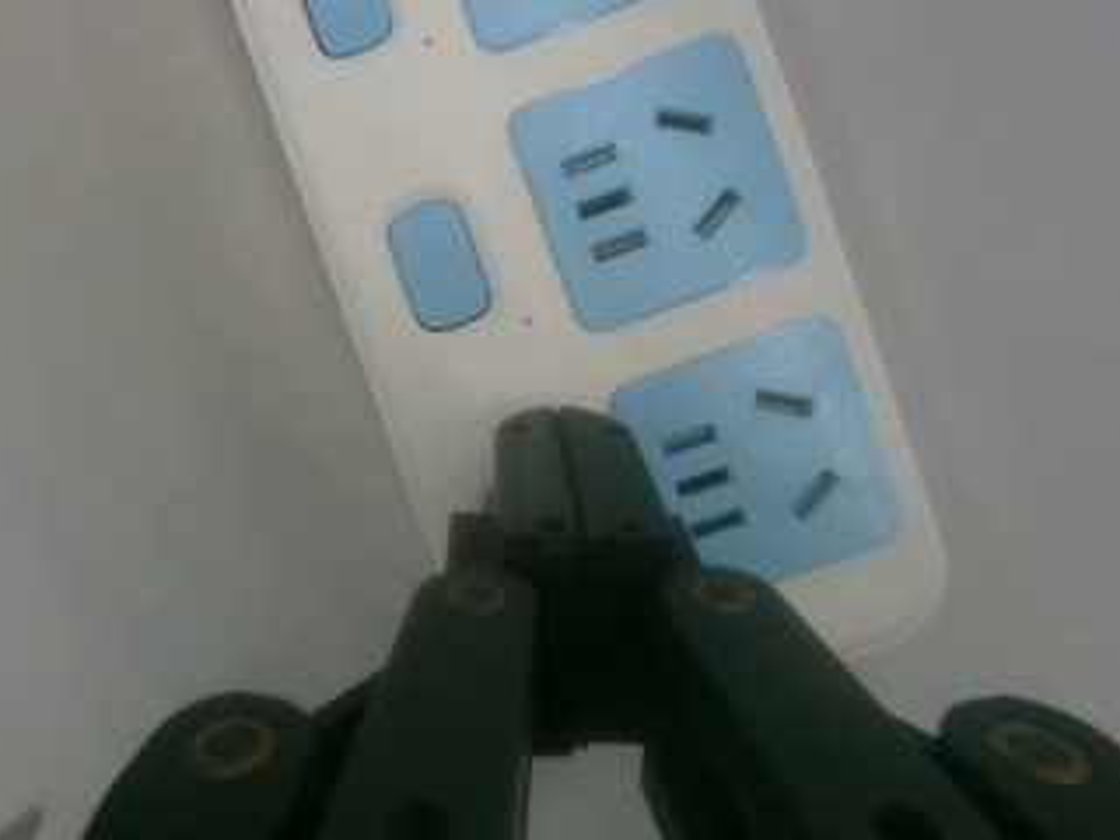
(1) What's the camera's distance to the blue switch button?
1. 109 mm
2. 222 mm
3. 54 mm
4. 27 mm
Solution: 1
(2) To grasp the blue switch button, what opening width is needed?
Solution: 12 mm
(3) how long the blue switch button is?
Solution: 18 mm
